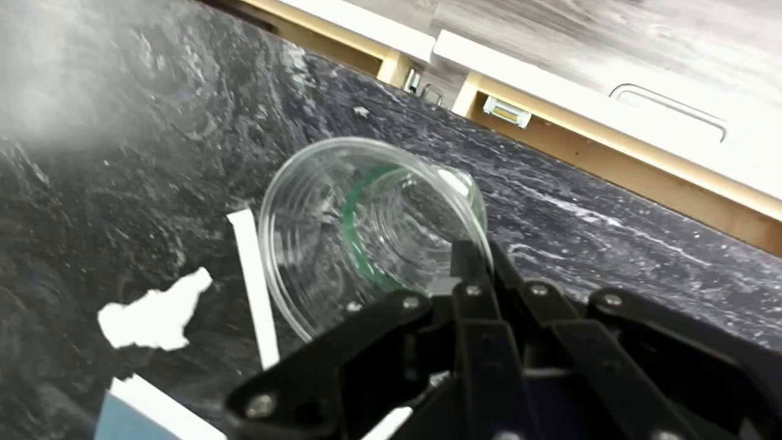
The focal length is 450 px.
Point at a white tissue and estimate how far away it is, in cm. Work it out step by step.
Position in the image: (145, 322)
Edges: (150, 289), (173, 349)
Size in the image = sqrt((173 - 150)^2 + (349 - 289)^2) = 64 px
True size ≈ 6.1 cm
Depth = focal length * true size / size in the image = 450 * 6.1 / 64 = 42.9 cm
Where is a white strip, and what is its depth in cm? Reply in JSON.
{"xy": [242, 220], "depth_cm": 38.5}
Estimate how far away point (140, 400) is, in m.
0.454
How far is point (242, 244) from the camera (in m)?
0.387
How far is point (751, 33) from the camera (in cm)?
101.3
